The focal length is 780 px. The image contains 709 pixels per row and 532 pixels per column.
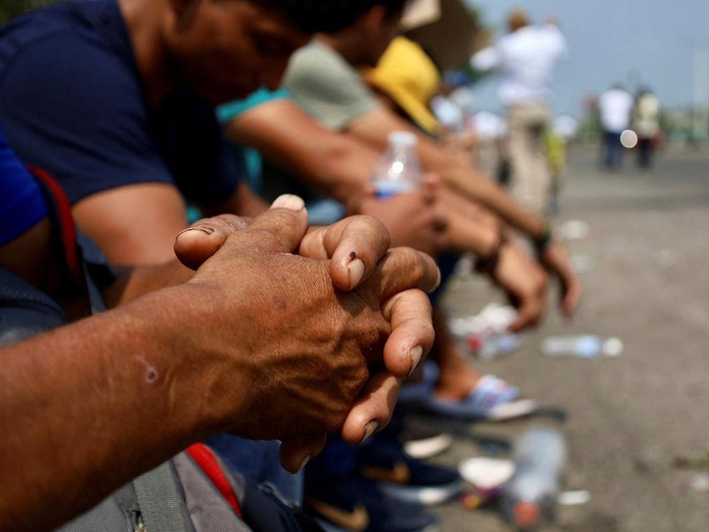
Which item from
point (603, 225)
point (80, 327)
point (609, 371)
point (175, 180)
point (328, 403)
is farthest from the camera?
point (603, 225)

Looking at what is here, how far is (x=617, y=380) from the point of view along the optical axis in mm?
3899

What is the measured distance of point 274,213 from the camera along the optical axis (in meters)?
1.29

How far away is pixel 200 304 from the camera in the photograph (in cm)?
94

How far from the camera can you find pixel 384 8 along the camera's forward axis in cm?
271

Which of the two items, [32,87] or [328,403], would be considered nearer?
[328,403]

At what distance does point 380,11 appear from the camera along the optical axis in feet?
8.89

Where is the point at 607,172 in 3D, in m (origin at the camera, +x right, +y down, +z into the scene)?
(6.50, -2.40, 19.91)

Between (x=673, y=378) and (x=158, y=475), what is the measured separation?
11.0 feet

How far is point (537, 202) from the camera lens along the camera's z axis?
8.61 meters

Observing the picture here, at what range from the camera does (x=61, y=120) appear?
1.86 metres

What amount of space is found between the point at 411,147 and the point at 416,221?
38.9 inches

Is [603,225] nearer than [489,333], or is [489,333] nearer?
[489,333]

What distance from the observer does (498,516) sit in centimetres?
258

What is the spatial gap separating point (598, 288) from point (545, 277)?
3014mm

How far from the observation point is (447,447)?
322 cm

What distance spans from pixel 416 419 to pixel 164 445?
8.85 feet

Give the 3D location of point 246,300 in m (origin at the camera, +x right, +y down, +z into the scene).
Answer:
(-0.14, 0.04, 0.99)

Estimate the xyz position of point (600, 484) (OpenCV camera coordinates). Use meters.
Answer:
(0.88, 0.78, 2.77)

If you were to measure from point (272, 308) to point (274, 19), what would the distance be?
1320mm

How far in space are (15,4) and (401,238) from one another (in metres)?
12.1

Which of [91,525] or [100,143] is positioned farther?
[100,143]

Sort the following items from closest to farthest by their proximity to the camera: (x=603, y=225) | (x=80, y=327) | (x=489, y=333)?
(x=80, y=327), (x=489, y=333), (x=603, y=225)
